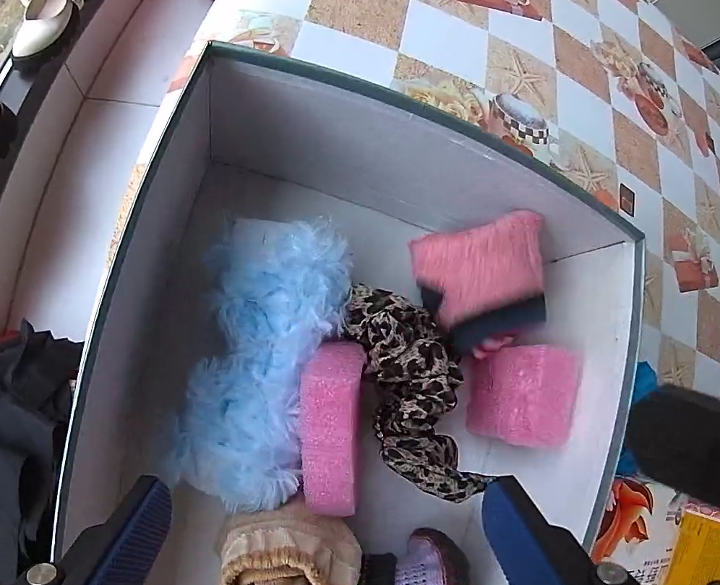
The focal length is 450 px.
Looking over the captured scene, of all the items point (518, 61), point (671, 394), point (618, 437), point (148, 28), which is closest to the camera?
point (671, 394)

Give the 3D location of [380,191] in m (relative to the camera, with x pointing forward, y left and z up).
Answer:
(0.222, -0.011, 0.052)

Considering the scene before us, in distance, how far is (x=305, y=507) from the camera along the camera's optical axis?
0.592 ft

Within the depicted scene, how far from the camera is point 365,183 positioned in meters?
0.22

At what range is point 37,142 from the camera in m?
0.60

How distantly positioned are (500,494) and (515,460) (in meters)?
0.13

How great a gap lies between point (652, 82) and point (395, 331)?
1.412 ft

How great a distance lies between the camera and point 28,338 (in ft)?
1.18

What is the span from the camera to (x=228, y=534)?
15.9 centimetres

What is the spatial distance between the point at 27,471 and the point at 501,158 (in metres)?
0.43

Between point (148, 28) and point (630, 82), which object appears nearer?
point (630, 82)

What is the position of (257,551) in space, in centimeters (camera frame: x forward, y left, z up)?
(14.3, 3.8, -9.7)

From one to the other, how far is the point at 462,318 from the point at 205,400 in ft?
0.40

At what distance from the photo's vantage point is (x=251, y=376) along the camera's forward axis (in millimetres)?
177

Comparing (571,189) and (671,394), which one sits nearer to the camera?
(671,394)

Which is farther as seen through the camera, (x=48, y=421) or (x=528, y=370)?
(x=48, y=421)

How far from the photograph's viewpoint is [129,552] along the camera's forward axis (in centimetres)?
7.4

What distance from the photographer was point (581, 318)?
0.21m

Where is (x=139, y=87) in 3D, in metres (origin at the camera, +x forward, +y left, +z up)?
(0.761, 0.432, 0.439)

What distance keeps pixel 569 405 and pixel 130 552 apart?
0.614 ft

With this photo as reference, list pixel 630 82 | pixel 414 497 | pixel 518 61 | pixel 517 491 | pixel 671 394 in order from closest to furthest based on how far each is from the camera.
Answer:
pixel 671 394
pixel 517 491
pixel 414 497
pixel 518 61
pixel 630 82

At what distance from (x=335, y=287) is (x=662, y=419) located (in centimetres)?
13.8

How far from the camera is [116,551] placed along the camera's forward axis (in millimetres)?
69
